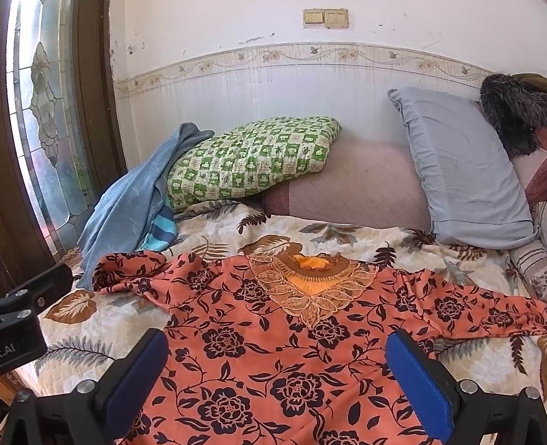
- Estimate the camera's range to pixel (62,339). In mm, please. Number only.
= 363
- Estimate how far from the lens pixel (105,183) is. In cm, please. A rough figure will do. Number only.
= 113
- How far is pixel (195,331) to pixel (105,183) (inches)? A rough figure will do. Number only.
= 43
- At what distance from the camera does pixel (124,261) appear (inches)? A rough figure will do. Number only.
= 20
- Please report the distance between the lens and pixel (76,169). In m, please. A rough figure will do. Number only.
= 0.94
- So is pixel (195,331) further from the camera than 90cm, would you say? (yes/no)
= no
